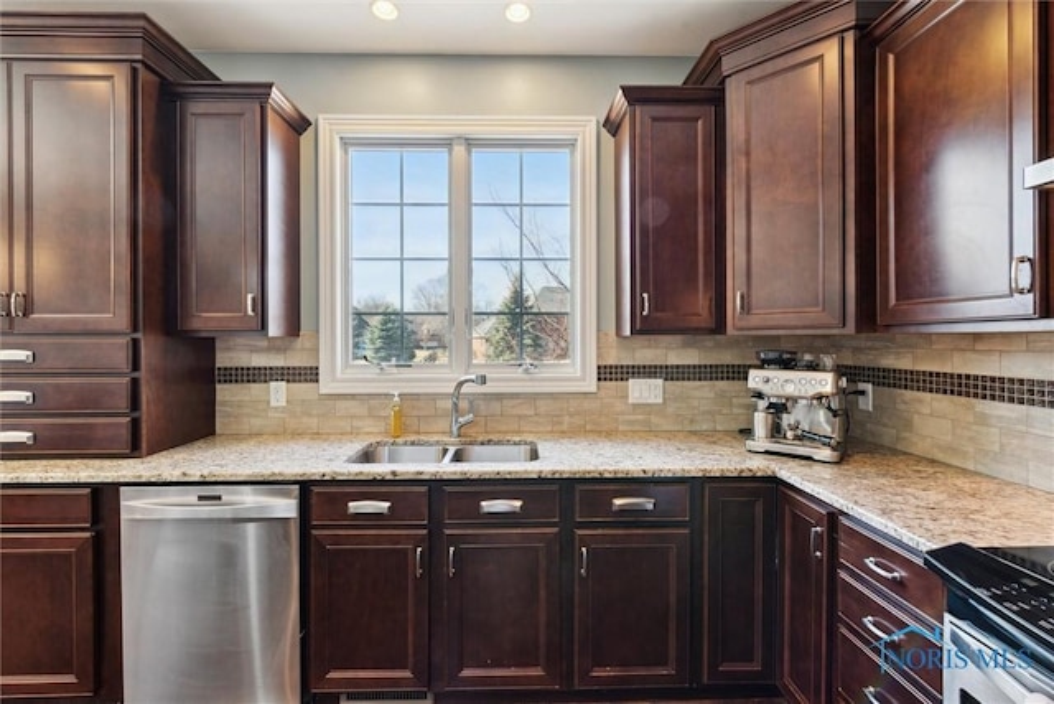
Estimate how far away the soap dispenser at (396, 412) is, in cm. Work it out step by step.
Opposite edges: (396, 392), (395, 438)
Actual span ≈ 21.7 cm
Span in pixels = √((396 - 395)² + (438 - 392)²) = 46 px
Focal length ≈ 540 px
Depth = focal length · actual span / span in pixels = 540 · 21.7 / 46 = 254.7 cm
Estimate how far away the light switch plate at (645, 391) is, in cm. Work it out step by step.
Opposite edges: (627, 391), (664, 391)
Actual span ≈ 18.0 cm
Span in pixels = 664 - 627 = 37 px
Depth = focal length · actual span / span in pixels = 540 · 18.0 / 37 = 262.7 cm
